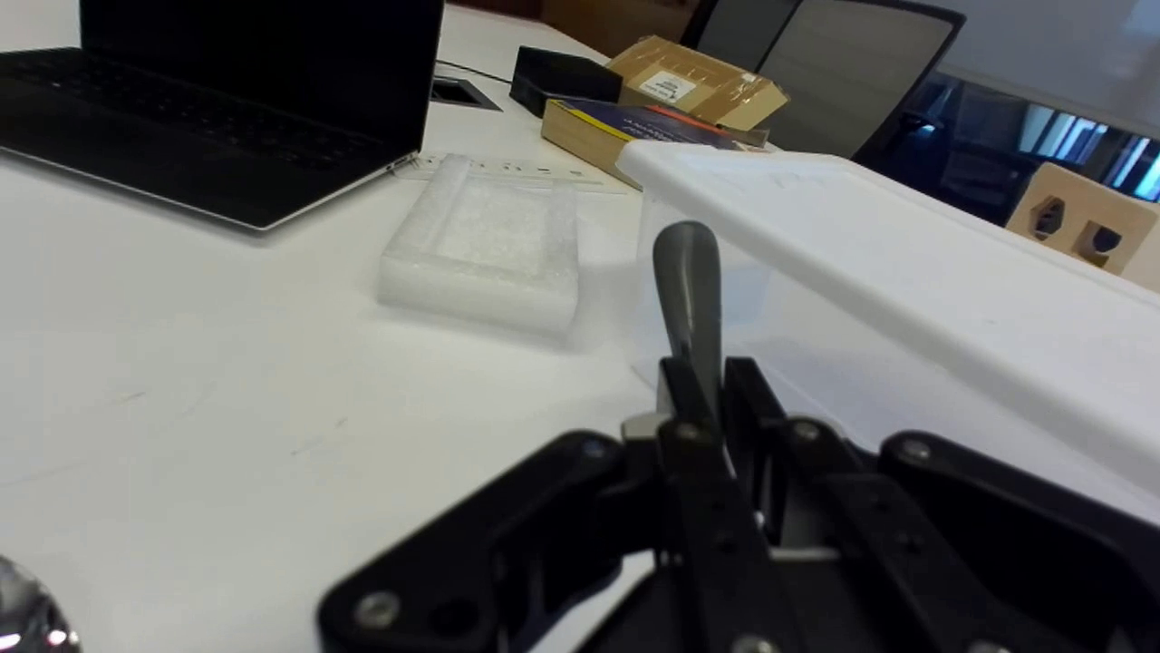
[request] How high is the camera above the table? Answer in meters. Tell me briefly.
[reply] The camera is at 0.199 metres.
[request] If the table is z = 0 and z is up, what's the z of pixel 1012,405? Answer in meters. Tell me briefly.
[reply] Its height is 0.113 metres.
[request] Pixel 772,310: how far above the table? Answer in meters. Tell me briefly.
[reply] It's 0.086 metres up.
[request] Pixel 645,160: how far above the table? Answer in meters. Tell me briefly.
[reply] Its height is 0.120 metres.
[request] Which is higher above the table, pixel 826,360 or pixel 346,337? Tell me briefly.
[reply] It's pixel 826,360.
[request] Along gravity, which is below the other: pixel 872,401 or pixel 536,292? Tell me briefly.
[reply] Pixel 536,292 is lower.
